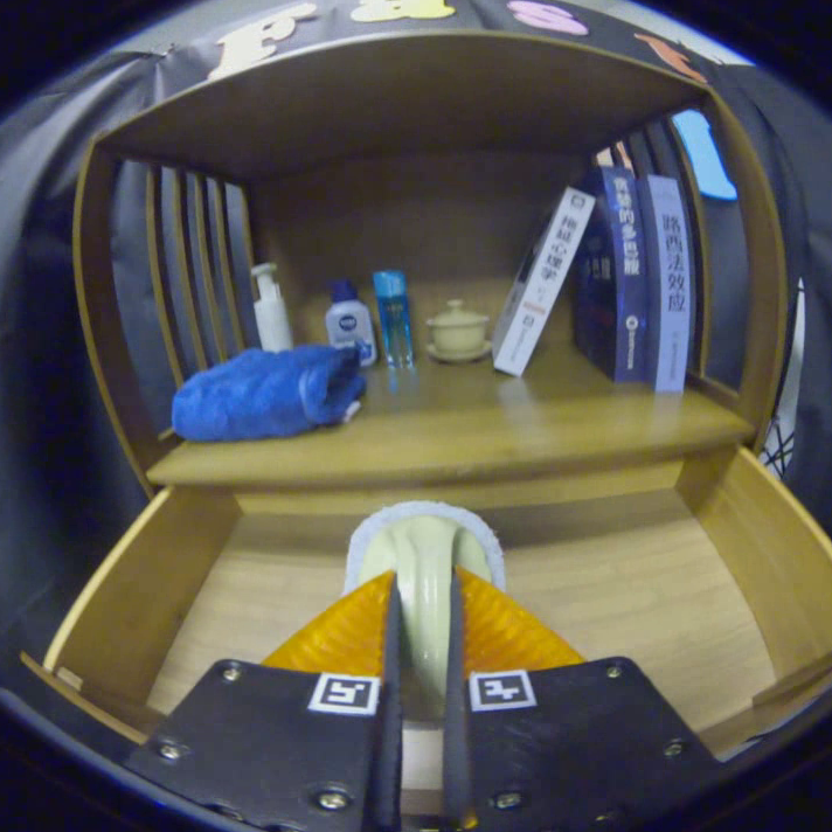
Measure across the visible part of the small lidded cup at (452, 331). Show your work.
Real size ≈ 7.0 cm
Edges: (429, 331), (486, 331)
Size in the image = 486 − 429 = 57 px
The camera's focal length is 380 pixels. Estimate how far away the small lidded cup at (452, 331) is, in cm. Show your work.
Distance = focal length × real size ÷ size in the image = 380 × 7.0 ÷ 57 = 46.7 cm
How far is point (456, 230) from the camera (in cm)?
47.7
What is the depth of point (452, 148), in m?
0.41
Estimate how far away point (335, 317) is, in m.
0.47
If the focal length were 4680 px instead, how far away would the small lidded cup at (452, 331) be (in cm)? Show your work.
Distance = focal length × real size ÷ size in the image = 4680 × 7.0 ÷ 57 = 574.7 cm
